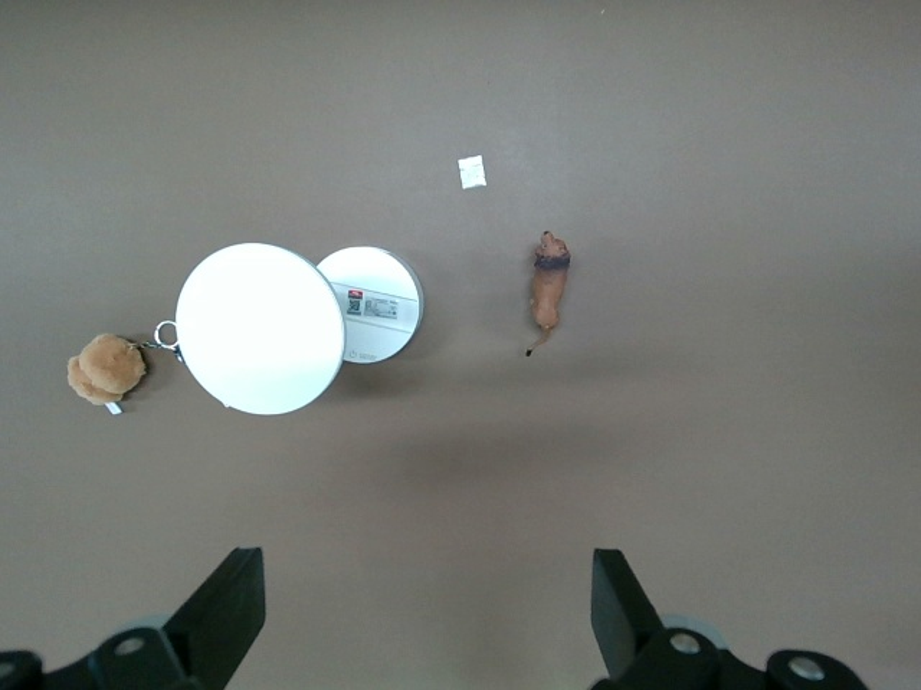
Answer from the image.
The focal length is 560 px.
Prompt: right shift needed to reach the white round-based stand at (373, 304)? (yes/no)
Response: No

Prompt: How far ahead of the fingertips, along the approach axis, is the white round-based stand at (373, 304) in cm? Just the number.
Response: 40.7

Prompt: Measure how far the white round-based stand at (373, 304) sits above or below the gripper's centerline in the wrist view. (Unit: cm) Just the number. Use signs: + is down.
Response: -7.5

